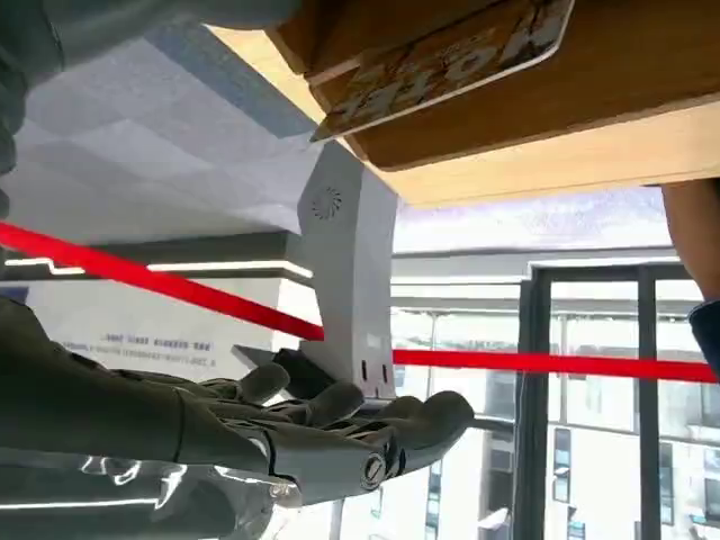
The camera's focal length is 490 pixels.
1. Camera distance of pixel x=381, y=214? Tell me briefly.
Roughly 1229 mm from the viewpoint.
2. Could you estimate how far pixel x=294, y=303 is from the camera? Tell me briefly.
Close to 2723 mm.
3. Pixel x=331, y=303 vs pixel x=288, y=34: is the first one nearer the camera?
No
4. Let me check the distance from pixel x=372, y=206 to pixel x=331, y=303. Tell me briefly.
Approximately 257 mm.
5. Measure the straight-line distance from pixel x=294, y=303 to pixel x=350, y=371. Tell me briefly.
It's about 1653 mm.
